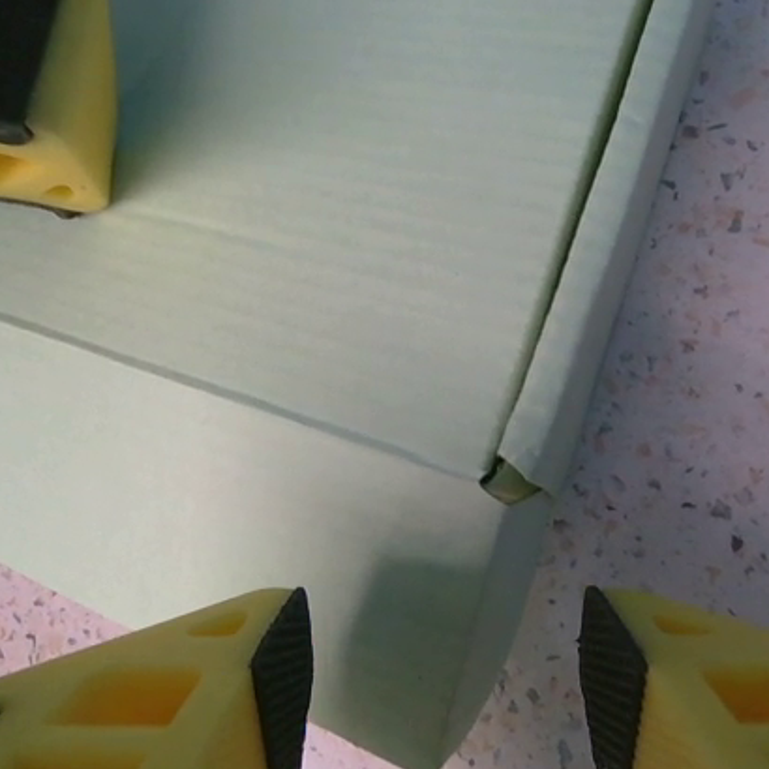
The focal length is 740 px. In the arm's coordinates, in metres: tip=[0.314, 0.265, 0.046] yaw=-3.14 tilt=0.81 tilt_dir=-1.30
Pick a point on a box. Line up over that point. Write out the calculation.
Box: pixel (308, 364)
Going straight down, the gripper lands at: (454, 623)
Gap right in the image: about -0.021 m
Gap up in the image: about 0.036 m
Image right, in the arm's axes = (cos(yaw), sin(yaw)) = (cos(-3.14), sin(-3.14)) = (-1.000, -0.002)
Image up, in the arm's axes = (-sin(yaw), cos(yaw)) = (0.002, -1.000)
Move = gap right * image right + gap up * image up = -0.021 * (-1.000, -0.002) + 0.036 * (0.002, -1.000) = (0.021, -0.036) m
Target = tip + move = (0.314, 0.265) + (0.021, -0.036) = (0.335, 0.229) m
Distance to move = sqrt(0.021^2 + (-0.036)^2) = 0.042 m
Lined up to begin with (within 0.02 m)? 0.042 >= 0.02, so no
